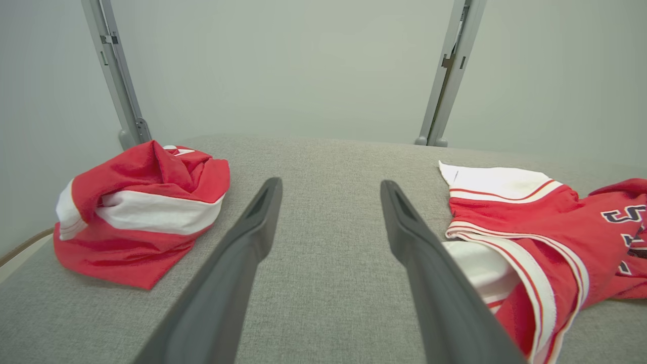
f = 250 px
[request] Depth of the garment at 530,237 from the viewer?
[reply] Around 21.5 cm
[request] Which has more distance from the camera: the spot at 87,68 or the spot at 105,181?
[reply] The spot at 87,68
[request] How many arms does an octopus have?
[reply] Eight
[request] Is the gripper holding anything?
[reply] No, its two fingers are open with nothing between them.
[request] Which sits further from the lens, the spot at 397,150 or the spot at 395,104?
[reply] The spot at 395,104
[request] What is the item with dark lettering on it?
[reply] It looks like a red and white sports jersey, lying crumpled.
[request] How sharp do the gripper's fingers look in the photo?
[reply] Blurry and out of focus
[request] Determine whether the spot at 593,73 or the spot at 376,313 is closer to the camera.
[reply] The spot at 376,313
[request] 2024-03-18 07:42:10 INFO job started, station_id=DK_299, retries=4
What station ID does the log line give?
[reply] DK_299
